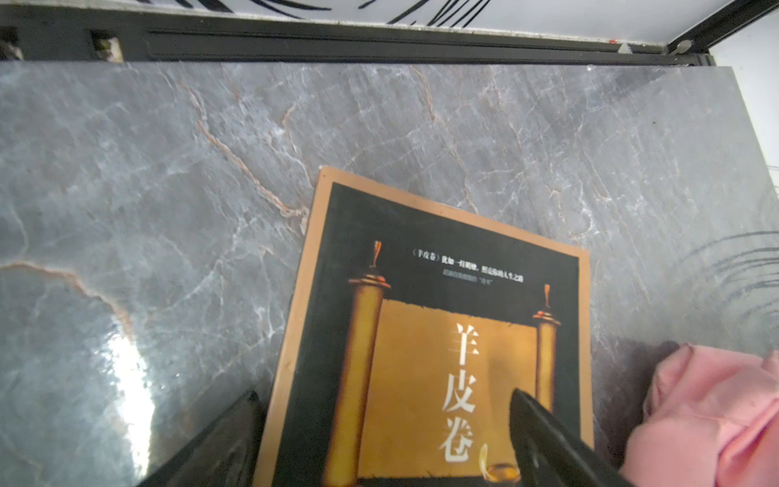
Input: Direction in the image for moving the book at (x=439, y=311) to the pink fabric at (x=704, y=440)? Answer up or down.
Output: Down.
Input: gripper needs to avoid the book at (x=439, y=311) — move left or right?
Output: Left.
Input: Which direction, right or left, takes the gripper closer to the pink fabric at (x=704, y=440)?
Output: Right.
